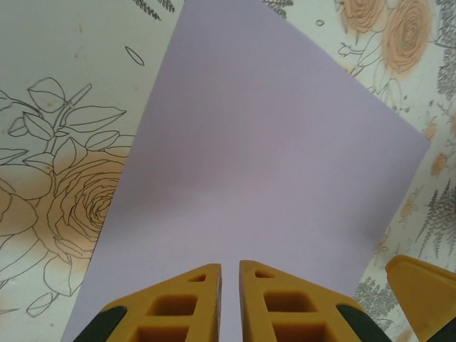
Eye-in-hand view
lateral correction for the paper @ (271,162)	right
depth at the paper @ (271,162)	13.1 centimetres
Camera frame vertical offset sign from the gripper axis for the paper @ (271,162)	up
